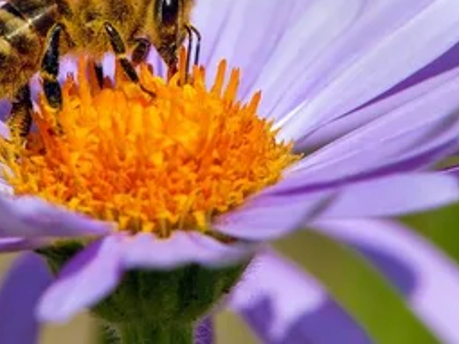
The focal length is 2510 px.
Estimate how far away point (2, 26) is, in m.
0.139
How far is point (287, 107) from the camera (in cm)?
14.2
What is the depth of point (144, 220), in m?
0.128
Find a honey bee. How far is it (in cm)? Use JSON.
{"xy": [67, 31], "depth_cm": 14.5}
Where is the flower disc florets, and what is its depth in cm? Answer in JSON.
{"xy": [148, 152], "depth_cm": 13.4}
